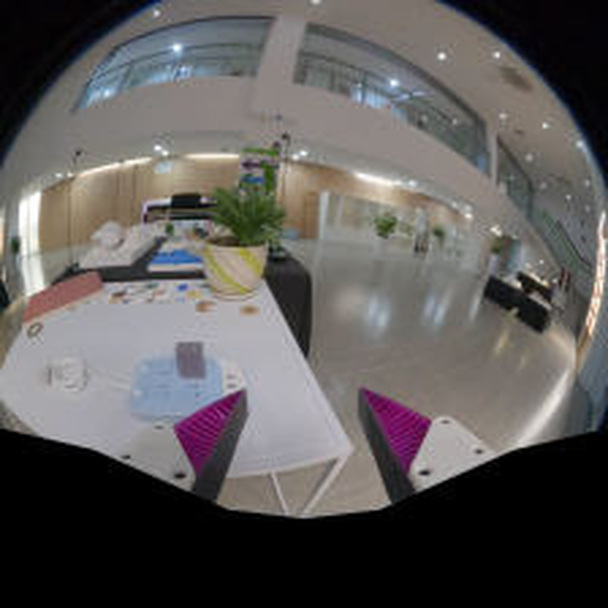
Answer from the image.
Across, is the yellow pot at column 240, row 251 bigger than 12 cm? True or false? True.
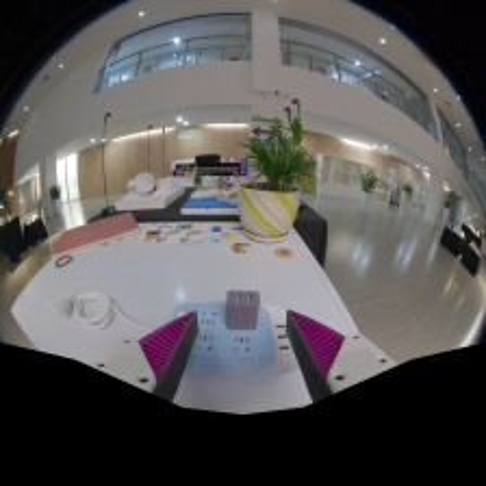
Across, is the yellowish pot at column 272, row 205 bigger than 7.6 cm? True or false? True.
